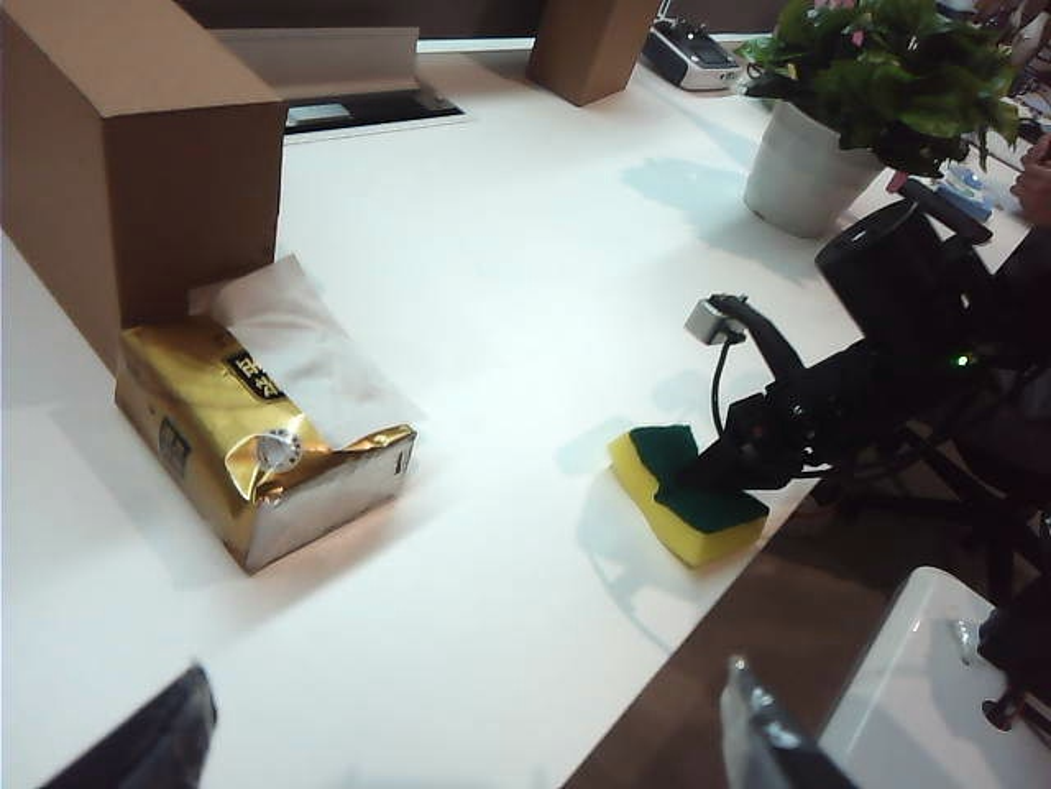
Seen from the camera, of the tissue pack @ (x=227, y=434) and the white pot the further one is the white pot.
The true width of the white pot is 13 cm.
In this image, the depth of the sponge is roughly 47 cm.
